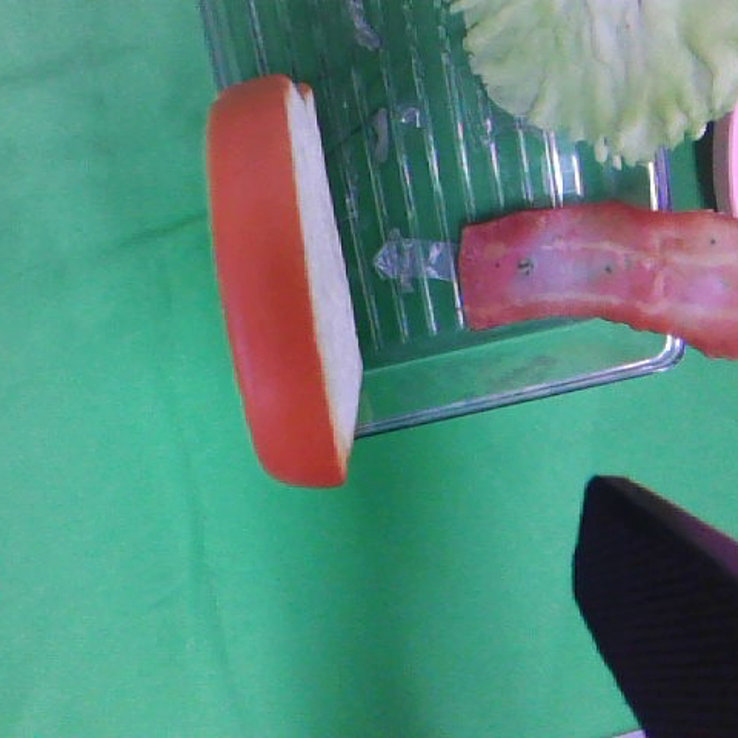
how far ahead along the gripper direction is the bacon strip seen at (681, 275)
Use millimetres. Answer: 126 mm
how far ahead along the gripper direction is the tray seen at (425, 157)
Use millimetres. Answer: 189 mm
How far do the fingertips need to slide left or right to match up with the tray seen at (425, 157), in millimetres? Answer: 59 mm to the right
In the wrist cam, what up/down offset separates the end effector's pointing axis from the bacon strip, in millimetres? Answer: 5 mm up
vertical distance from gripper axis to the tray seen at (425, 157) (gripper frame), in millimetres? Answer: 33 mm up
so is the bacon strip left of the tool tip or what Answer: nope
